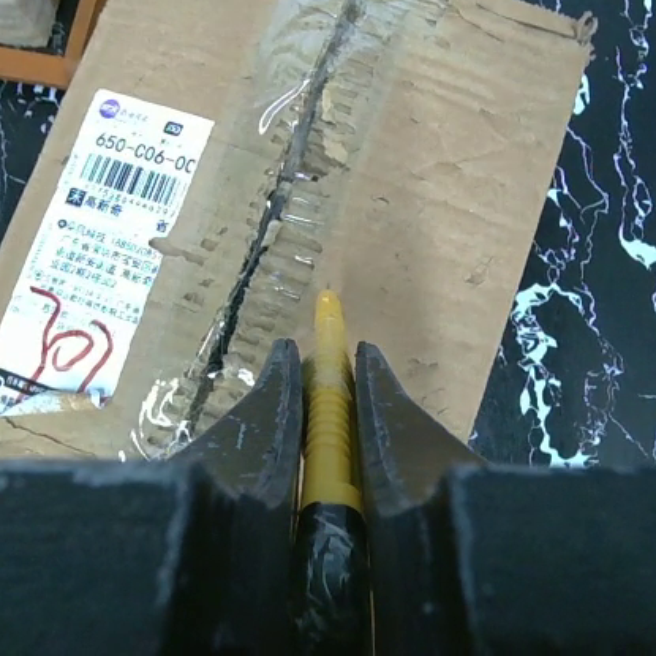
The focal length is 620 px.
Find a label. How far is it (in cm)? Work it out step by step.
Pixel: (70, 323)
Endpoints: (36, 412), (154, 105)
Size in the image = √((154 − 36)² + (412 − 105)²) = 329 px
Real size ≈ 12.0 cm
Depth = focal length × real size ÷ size in the image = 620 × 12.0 ÷ 329 = 22.6 cm
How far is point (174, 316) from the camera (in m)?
0.220
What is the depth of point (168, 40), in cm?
23.5
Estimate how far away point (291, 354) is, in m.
0.135
